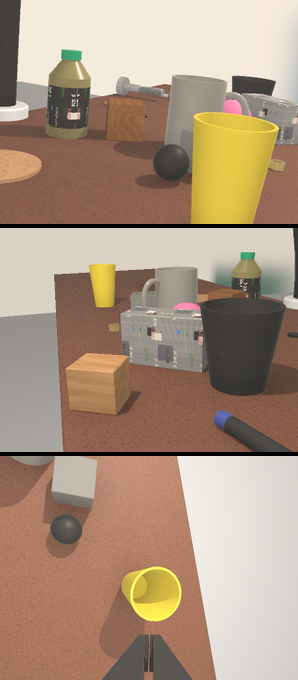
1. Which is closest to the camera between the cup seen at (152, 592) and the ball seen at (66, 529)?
ball
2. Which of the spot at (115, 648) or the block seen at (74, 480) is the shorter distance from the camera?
block seen at (74, 480)
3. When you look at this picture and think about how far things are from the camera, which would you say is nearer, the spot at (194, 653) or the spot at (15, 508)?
spot at (15, 508)
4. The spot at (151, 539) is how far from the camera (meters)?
0.361
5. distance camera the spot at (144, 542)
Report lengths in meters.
0.357
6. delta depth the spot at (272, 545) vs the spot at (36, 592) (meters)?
1.264
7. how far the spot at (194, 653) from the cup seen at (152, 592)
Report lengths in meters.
0.156
